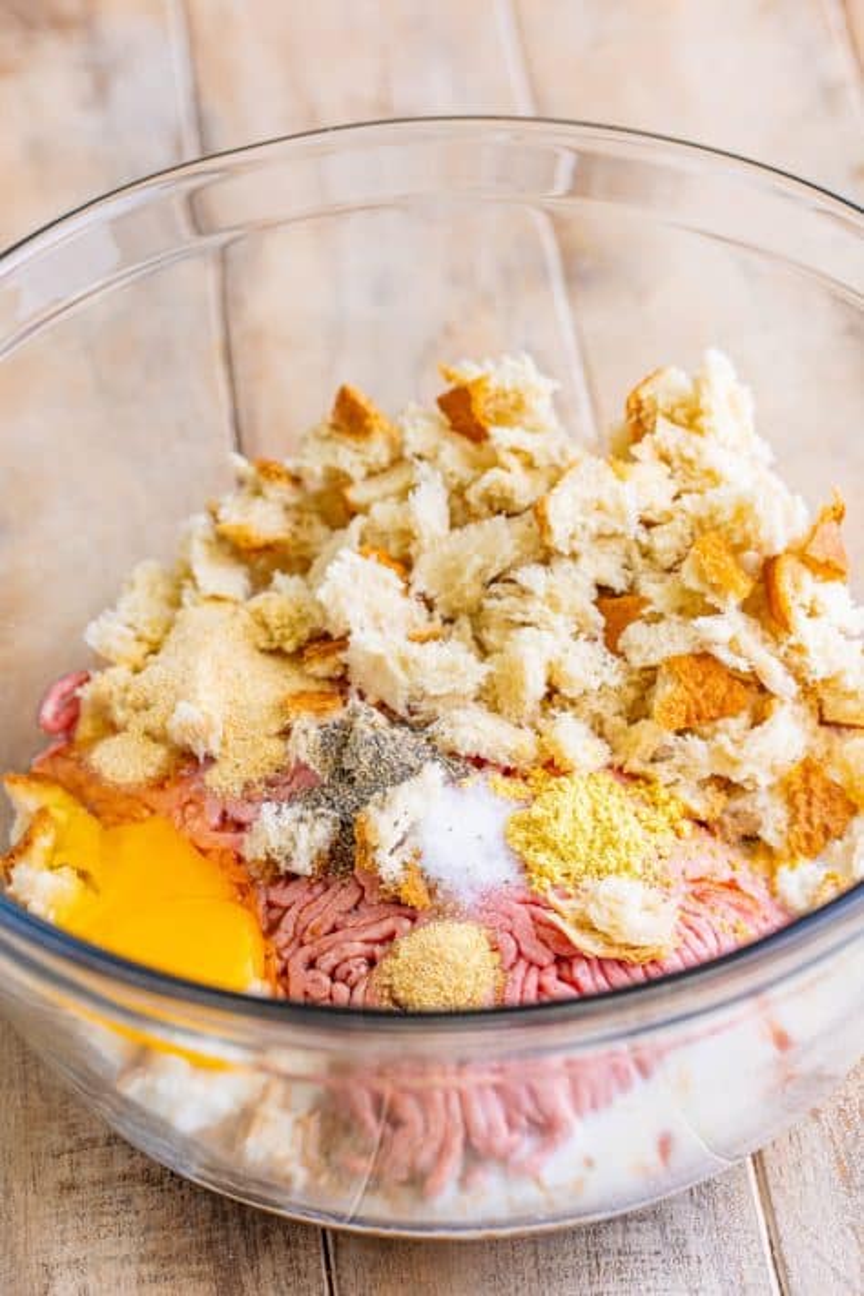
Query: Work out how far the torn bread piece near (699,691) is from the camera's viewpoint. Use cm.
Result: I'd say 57.0 cm.
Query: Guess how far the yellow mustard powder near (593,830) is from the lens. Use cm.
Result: Maybe 54.9 cm.
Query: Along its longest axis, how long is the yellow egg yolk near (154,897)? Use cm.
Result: It measures roughly 6.7 cm.
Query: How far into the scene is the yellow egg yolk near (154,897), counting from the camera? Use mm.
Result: It's 562 mm away.
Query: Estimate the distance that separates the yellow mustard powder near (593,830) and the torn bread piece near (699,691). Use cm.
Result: Close to 4.6 cm.
